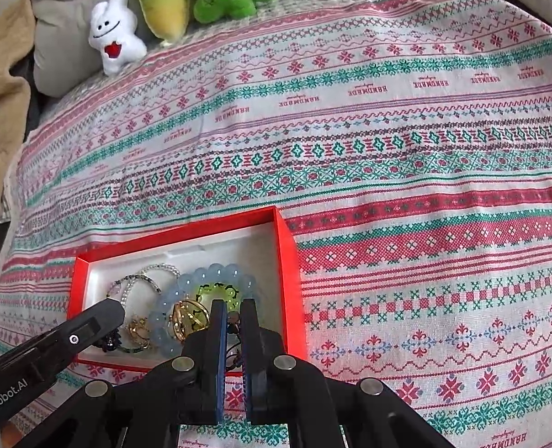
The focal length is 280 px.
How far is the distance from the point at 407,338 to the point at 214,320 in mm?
131

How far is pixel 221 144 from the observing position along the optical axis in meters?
0.27

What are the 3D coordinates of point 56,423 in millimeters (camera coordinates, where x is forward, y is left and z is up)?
(39, 51, -48)

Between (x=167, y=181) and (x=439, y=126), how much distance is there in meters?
0.27

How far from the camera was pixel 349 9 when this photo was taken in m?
0.29

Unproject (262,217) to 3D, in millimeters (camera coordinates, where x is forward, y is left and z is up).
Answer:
(176, 8, 4)

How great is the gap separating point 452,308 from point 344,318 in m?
0.08

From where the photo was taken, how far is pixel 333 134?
0.823 feet

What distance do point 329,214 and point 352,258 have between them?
0.04 metres

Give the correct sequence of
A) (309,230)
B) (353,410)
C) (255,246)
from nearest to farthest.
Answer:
(353,410), (255,246), (309,230)

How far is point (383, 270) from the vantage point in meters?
0.19

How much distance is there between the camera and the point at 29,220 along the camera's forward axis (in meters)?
0.35

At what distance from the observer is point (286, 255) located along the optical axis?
0.17 metres

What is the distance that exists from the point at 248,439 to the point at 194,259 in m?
0.14

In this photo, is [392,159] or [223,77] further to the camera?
[223,77]

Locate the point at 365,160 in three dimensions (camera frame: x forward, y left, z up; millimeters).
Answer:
(227, -77, 54)

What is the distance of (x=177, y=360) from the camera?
73mm

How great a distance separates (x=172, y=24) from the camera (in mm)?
437

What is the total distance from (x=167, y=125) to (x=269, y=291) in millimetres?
268

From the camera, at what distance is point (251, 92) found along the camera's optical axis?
28.9cm

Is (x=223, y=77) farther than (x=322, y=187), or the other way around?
(x=223, y=77)

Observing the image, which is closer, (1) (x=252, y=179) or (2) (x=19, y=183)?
(1) (x=252, y=179)

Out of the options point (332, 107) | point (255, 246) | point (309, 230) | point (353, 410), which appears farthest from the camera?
point (332, 107)
